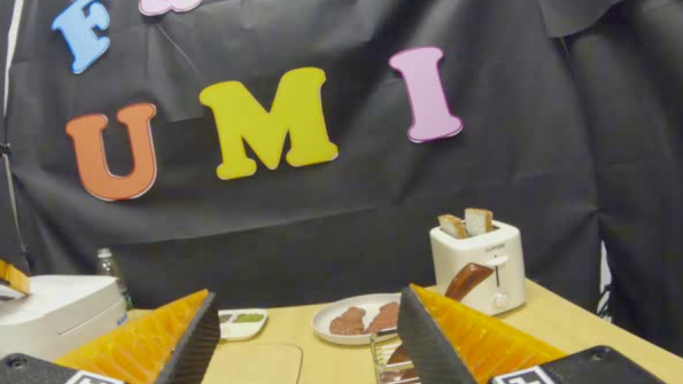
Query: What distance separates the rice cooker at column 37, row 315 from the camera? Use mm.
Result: 309 millimeters
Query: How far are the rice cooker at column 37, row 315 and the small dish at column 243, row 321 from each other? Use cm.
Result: 45.5 centimeters
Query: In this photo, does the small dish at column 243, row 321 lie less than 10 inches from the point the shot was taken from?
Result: no
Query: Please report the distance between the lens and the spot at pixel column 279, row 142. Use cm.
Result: 101.2 centimeters
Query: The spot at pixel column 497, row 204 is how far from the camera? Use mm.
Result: 997 millimeters
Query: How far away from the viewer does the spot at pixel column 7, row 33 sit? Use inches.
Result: 32.8 inches
